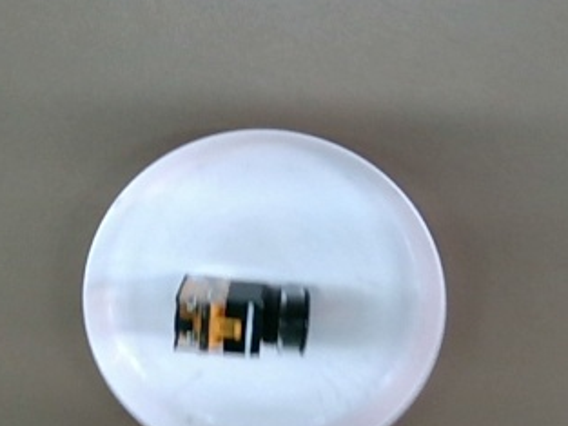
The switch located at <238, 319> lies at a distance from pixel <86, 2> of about 7 inches.
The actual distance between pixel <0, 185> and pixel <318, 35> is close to 7 inches.
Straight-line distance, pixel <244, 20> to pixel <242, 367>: 7 inches.
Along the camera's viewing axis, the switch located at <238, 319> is 13 inches out.
